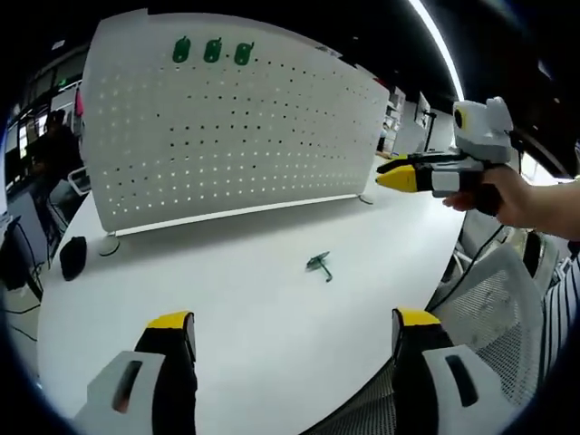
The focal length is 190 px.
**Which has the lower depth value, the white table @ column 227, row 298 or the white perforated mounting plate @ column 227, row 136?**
It's the white table.

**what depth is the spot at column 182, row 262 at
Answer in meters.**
Somewhere near 0.254 m.

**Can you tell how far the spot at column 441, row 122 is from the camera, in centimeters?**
Somewhere near 343.2 cm.

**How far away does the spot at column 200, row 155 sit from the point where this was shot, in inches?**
Depth: 11.3 in.

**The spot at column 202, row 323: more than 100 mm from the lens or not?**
yes

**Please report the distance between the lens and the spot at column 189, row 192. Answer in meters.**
Looks like 0.310 m.

